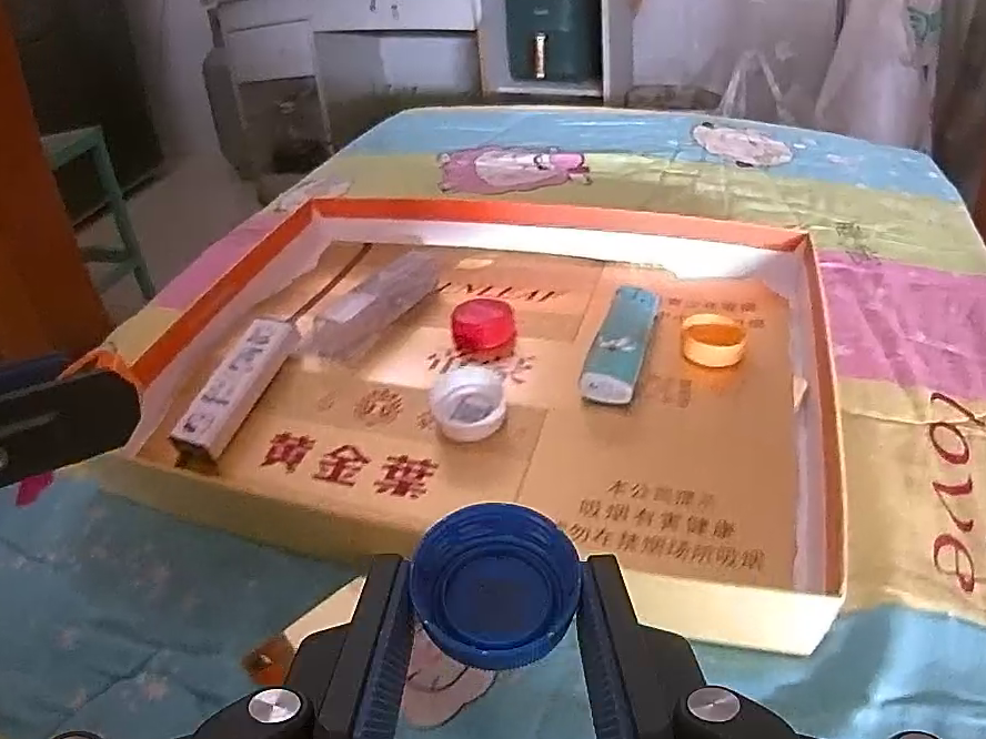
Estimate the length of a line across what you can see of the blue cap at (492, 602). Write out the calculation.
Physical span: about 3.0 cm
Edges: (487, 669), (501, 503)
Span in the image = sqrt((501 - 487)^2 + (669 - 503)^2) = 167 px
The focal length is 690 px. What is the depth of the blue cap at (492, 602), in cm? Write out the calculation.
Distance from the camera = focal length * physical span / span in the image = 690 * 3.0 / 167 = 12.4 cm
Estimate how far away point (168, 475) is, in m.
0.236
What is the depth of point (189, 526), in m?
0.253
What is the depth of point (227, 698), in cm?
19.5
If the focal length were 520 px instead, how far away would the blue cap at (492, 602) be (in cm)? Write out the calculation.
Distance from the camera = focal length * physical span / span in the image = 520 * 3.0 / 167 = 9.3 cm
